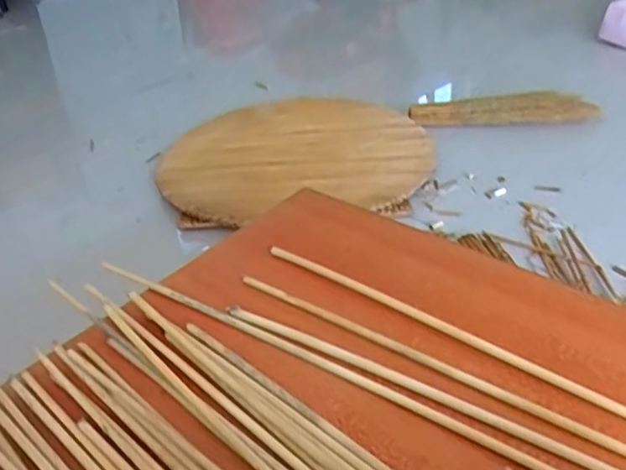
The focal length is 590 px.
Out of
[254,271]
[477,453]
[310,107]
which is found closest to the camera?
[477,453]

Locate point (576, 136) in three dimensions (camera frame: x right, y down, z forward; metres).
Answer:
(0.573, -0.214, 1.279)

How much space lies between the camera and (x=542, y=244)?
96.8cm

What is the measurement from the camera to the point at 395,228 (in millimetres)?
643

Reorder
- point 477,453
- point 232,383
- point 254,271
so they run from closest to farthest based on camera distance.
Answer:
point 477,453, point 232,383, point 254,271

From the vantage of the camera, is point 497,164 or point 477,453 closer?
point 477,453

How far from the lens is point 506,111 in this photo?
1.330m

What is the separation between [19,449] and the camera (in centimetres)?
42.7

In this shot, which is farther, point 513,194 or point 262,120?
point 262,120

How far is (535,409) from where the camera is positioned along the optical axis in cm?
43.4

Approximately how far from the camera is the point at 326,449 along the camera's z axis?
1.359ft

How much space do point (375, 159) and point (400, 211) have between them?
0.649ft

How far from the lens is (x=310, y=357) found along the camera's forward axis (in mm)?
496

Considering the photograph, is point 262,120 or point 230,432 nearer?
point 230,432

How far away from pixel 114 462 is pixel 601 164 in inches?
42.16

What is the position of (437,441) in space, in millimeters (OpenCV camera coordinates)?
(89, 148, 421)

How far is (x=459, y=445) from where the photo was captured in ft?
1.367

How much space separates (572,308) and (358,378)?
0.201 m

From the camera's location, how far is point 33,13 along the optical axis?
233.9cm

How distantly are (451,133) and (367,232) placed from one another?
0.773m

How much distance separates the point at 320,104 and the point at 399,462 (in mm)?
1175

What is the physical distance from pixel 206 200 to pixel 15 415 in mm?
665

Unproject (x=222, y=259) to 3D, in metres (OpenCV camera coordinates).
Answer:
(-0.096, 0.026, 0.624)
